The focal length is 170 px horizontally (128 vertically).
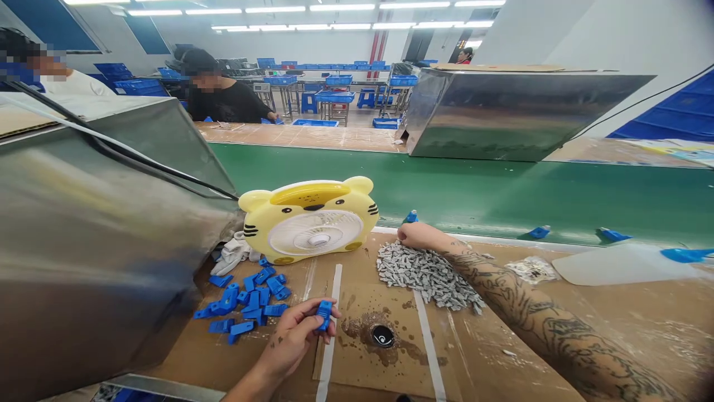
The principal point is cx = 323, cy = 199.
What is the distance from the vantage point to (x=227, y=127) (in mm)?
1160

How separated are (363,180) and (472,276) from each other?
0.28m

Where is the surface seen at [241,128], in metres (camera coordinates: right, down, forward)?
(-0.555, -0.638, 1.184)

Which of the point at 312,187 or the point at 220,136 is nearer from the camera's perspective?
the point at 312,187

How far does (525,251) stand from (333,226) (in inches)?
21.39

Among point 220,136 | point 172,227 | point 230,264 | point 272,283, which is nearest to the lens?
point 172,227

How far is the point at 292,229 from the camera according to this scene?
0.30 meters

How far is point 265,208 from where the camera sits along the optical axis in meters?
0.25

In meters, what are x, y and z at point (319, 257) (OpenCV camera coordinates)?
(-0.009, 0.191, 0.437)

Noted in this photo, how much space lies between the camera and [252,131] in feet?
3.78

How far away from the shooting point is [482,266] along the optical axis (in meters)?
0.28

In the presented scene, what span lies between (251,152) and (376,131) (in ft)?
2.67

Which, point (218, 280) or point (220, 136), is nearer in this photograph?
point (218, 280)

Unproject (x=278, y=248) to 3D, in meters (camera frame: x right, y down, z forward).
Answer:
(-0.087, 0.125, 0.340)

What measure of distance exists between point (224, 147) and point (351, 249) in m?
1.10

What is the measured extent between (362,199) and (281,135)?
100.5 centimetres

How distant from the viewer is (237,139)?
3.406ft

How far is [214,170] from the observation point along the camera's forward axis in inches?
13.46

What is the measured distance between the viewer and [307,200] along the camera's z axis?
0.25 meters

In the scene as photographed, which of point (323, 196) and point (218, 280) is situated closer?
point (323, 196)

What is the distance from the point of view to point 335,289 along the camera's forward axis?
38.3 cm

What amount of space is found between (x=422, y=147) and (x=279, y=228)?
84.7 cm

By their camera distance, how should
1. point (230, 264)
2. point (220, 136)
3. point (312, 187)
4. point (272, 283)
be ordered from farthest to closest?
point (220, 136), point (230, 264), point (272, 283), point (312, 187)
